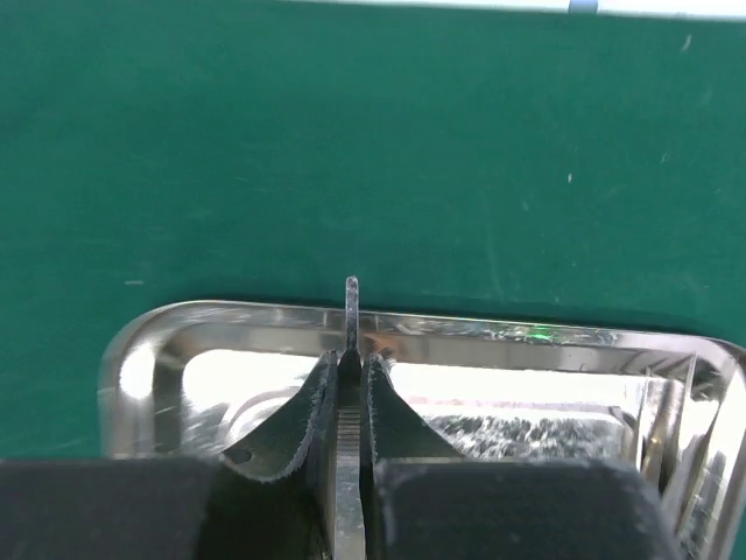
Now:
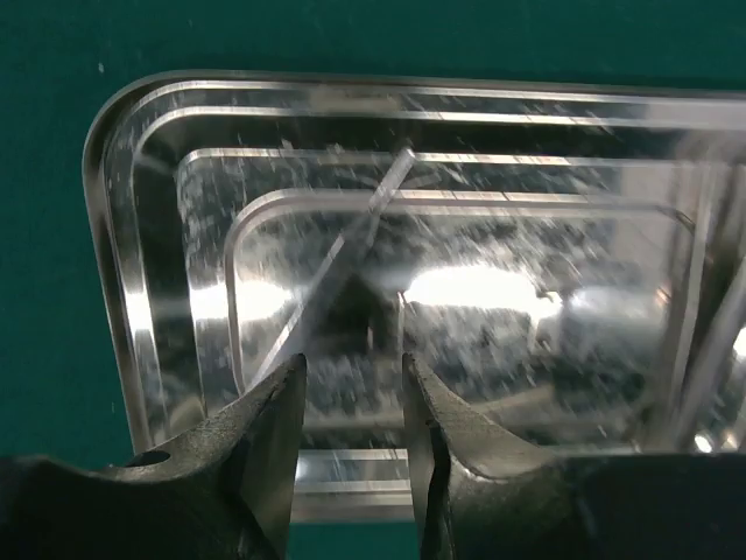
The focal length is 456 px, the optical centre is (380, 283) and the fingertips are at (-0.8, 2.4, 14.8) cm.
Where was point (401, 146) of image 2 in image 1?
[385, 355]
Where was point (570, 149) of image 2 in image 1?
[529, 362]
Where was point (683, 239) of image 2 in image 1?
[627, 437]
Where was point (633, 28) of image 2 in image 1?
[578, 275]
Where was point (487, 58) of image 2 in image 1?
[459, 290]
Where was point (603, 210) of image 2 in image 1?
[557, 411]
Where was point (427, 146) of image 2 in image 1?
[406, 355]
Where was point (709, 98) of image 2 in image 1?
[641, 330]
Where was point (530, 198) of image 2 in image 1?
[495, 399]
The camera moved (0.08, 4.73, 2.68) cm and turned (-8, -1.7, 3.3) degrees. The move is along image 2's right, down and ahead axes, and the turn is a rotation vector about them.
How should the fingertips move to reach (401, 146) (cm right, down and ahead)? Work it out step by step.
In image 1: (385, 355)
Lens distortion: small
Corrected for the turn = (385, 355) rotated by (8, 1.7, -3.3) degrees = (401, 290)
Shift in y = 290 − 146 = 144 px
Pixels from centre = 290 − 283 = 7 px
Depth = (focal length × move down − pixels from centre × move ahead) ÷ shift = (456 × 4.73 − 7 × 2.68) ÷ 144 = (2156.88 − 18.76) ÷ 144 = 2138.12 ÷ 144 = 14.8 cm
Right of the camera = (x − centre x) × depth ÷ focal length = (401 − 380) × 14.8 ÷ 456 = 0.7 cm
Down from the camera = (y − centre y) × depth ÷ focal length = (146 − 283) × 14.8 ÷ 456 = -4.4 cm
From the fingertips = (right, down, depth) − fingertips = (0.7, -4.4, 14.8) − (-0.8, 2.4, 14.8) = (1.5, -6.8, 0.0) cm
Between the fingers? no
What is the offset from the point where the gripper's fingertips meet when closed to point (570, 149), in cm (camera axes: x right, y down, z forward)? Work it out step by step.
In image 1: (529, 362)
Lens distortion: small
Corrected for the turn = (529, 362) rotated by (8, 1.7, -3.3) degrees = (545, 289)
Shift in y = 289 − 149 = 140 px
Pixels from centre = 289 − 283 = 6 px
Depth = (focal length × move down − pixels from centre × move ahead) ÷ shift = (456 × 4.73 − 6 × 2.68) ÷ 140 = (2156.88 − 16.08) ÷ 140 = 2140.8 ÷ 140 = 15.3 cm
Right of the camera = (x − centre x) × depth ÷ focal length = (570 − 380) × 15.3 ÷ 456 = 6.4 cm
Down from the camera = (y − centre y) × depth ÷ focal length = (149 − 283) × 15.3 ÷ 456 = -4.5 cm
From the fingertips = (right, down, depth) − fingertips = (6.4, -4.5, 15.3) − (-0.8, 2.4, 14.8) = (7.2, -6.9, 0.5) cm
Between the fingers? no
